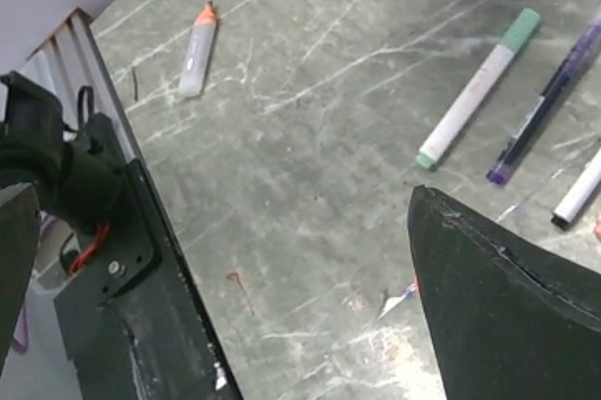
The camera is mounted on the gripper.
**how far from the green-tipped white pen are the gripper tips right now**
It's 313 millimeters.

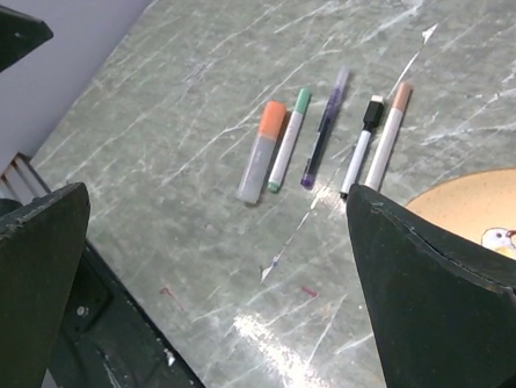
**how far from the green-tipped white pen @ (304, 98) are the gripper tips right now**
It's 382 millimeters.

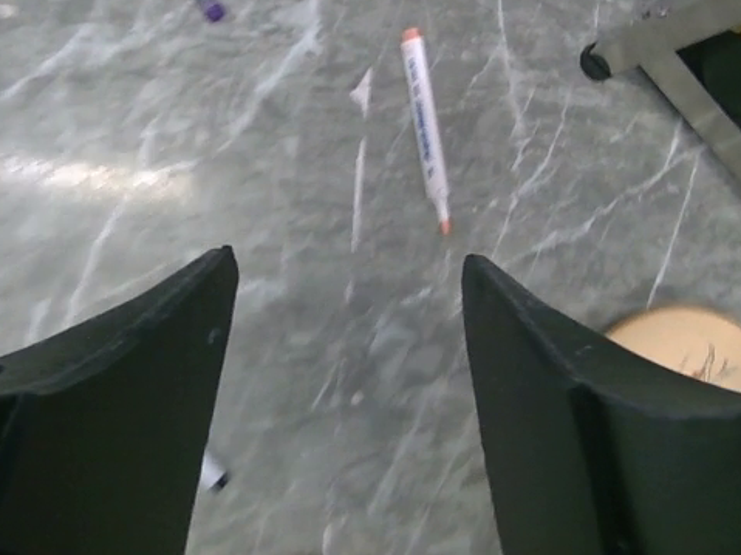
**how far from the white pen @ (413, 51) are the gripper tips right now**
It's 201 millimeters.

